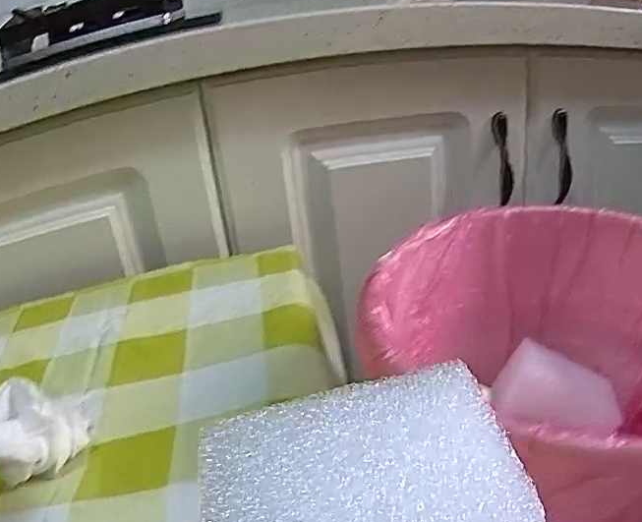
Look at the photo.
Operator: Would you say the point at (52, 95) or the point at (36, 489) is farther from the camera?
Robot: the point at (52, 95)
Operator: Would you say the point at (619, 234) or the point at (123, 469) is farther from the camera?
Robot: the point at (619, 234)
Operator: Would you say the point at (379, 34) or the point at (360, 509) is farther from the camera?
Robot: the point at (379, 34)
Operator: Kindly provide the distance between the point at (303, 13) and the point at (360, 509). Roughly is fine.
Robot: 43 centimetres
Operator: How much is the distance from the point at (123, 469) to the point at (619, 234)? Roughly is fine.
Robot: 35 centimetres
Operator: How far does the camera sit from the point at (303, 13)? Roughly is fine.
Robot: 46 centimetres
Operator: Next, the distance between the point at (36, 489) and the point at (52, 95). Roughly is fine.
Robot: 31 centimetres
